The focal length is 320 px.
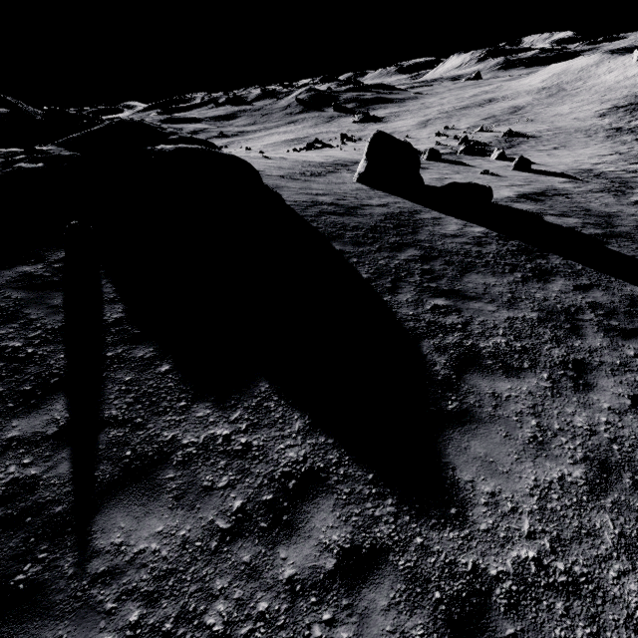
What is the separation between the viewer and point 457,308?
777cm

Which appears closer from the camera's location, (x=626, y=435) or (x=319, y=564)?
(x=319, y=564)

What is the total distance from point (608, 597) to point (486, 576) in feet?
4.21

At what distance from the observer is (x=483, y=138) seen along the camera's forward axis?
47.9 meters

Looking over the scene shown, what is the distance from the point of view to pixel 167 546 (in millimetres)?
3625

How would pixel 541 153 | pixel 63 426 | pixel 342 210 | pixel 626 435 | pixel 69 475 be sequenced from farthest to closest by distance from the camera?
pixel 541 153 > pixel 342 210 > pixel 626 435 > pixel 63 426 > pixel 69 475

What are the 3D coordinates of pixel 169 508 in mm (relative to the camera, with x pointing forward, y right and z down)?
(3924, -1833, 2336)

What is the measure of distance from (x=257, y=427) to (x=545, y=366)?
565 cm

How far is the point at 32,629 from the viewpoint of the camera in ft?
9.97

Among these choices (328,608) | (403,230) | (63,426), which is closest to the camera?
(328,608)

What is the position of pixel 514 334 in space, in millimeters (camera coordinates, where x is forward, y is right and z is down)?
(7059, 4334, 342)

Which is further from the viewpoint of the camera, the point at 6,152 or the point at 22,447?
the point at 6,152

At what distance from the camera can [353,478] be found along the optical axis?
438 centimetres

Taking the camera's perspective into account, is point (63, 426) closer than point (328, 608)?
No

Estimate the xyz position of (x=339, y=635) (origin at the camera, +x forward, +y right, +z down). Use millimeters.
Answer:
(3172, 203, 3147)

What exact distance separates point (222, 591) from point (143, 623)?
0.76 m

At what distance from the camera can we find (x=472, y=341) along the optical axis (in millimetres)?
6816

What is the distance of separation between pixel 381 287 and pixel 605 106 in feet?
256

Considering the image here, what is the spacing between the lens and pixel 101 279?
738cm

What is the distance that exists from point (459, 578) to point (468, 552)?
31cm

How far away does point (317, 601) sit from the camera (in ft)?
11.0

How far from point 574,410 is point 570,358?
149 cm

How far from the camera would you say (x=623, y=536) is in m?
3.96
